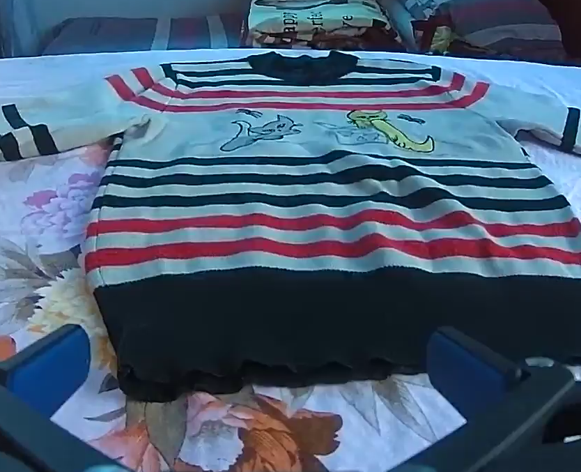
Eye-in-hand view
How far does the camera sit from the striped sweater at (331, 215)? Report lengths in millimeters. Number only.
424
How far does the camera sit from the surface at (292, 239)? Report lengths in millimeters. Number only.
395
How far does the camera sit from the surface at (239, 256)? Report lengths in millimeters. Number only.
374
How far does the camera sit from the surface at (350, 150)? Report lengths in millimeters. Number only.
512
